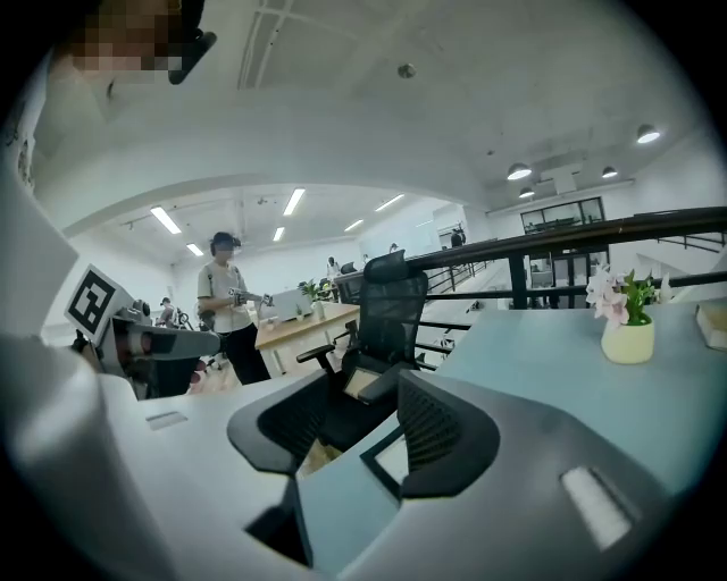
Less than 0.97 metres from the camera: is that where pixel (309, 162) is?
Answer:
No.
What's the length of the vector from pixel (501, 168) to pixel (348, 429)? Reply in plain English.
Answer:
It comes to 5.76 metres.
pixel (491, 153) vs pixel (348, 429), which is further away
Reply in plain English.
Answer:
Pixel (491, 153) is further away.
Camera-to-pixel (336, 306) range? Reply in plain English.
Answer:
It's about 1.55 metres away.
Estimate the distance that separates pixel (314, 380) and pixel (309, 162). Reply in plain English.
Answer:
Just about 2.10 metres.
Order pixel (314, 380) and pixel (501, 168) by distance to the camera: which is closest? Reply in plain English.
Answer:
It's pixel (314, 380).
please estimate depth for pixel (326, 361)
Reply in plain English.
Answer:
Approximately 0.97 metres.
